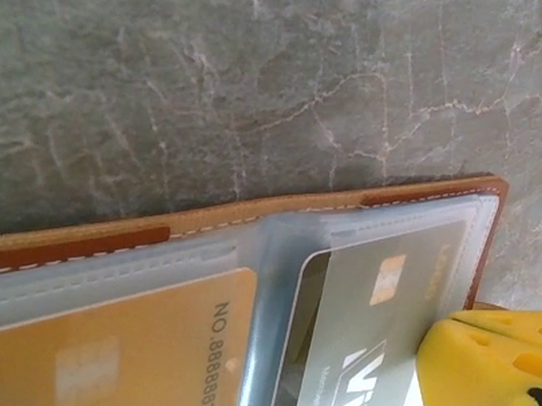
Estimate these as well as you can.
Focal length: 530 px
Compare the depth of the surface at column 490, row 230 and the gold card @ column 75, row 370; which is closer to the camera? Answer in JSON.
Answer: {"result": "gold card @ column 75, row 370"}
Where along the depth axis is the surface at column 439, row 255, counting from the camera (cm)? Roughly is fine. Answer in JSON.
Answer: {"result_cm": 12}
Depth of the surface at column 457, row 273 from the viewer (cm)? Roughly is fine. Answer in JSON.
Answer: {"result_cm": 13}
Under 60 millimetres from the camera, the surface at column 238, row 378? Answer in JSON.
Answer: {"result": false}
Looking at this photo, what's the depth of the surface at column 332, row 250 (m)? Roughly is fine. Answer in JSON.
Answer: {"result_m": 0.09}
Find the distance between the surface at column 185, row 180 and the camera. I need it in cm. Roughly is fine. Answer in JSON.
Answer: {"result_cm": 8}
